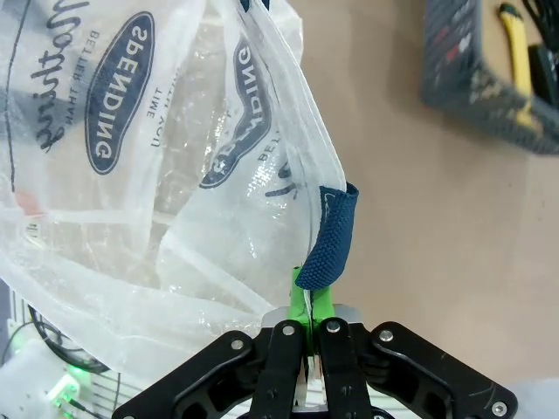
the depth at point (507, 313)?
36.9 centimetres
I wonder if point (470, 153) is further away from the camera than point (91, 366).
no
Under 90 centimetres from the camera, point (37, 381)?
yes
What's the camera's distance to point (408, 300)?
36.1 centimetres
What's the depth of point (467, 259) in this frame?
36.0 centimetres
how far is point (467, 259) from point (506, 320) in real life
13.8 centimetres
